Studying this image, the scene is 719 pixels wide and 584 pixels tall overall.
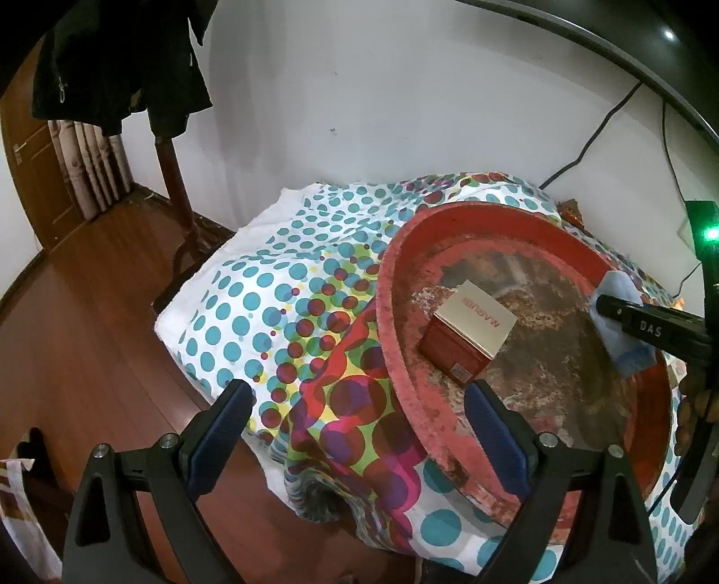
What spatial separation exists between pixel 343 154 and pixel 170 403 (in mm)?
882

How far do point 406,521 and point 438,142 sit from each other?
543mm

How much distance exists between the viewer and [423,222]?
22.8 centimetres

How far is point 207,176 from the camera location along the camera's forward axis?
2.995ft

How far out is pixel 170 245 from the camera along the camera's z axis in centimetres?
115.2

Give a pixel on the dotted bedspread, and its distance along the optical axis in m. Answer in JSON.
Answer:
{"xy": [270, 288], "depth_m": 0.345}

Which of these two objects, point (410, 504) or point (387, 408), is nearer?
point (410, 504)

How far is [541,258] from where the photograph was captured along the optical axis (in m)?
0.28

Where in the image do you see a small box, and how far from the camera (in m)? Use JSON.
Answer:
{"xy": [468, 333], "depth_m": 0.147}

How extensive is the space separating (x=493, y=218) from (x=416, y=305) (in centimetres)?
15.8

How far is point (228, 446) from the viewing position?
80 mm

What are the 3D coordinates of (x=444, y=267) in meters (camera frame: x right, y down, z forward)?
(0.079, -0.035, 0.246)

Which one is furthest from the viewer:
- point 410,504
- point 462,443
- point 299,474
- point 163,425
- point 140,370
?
point 140,370

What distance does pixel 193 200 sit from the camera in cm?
110.6

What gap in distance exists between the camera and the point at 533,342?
0.657ft

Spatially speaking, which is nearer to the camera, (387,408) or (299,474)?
(387,408)

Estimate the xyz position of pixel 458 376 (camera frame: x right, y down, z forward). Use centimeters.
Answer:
(6.5, 4.6, 16.7)

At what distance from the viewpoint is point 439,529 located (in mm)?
113

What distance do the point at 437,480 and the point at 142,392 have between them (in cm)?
100.2
